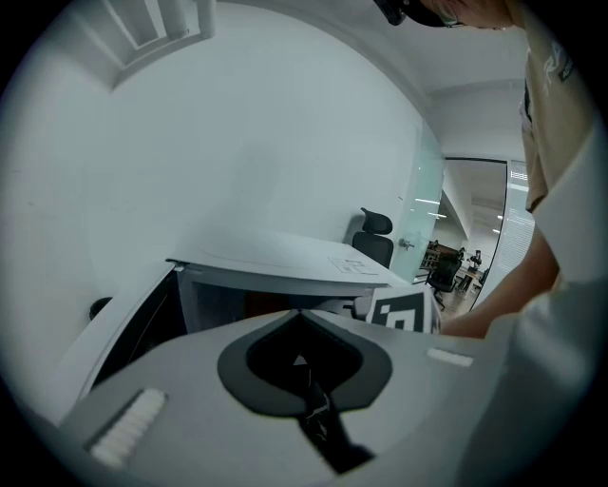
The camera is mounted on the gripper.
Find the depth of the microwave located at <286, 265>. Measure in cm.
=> The microwave located at <286, 265> sits about 21.7 centimetres away.
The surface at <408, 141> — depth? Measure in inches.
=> I'd say 41.1 inches.
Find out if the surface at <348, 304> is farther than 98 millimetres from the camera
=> yep
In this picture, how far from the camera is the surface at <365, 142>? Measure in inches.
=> That's 34.2 inches.
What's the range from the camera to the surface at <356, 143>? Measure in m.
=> That's 0.846 metres.
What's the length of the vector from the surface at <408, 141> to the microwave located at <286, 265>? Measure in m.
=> roughly 1.687 metres
